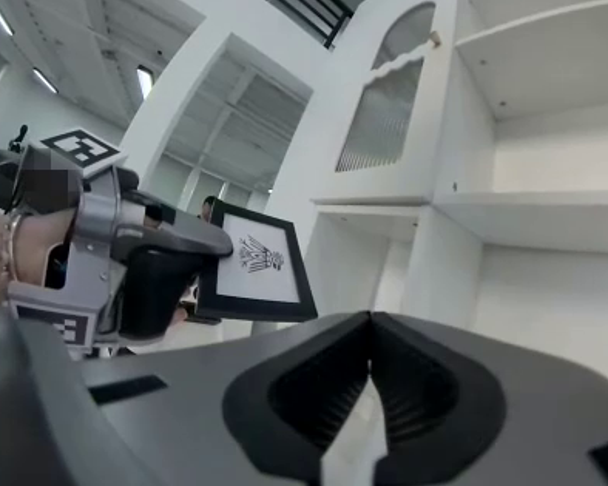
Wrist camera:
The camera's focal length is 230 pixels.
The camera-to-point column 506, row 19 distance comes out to 10.3 in.
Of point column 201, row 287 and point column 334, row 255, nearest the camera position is point column 201, row 287.
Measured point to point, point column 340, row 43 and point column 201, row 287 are 86.7 in apart.
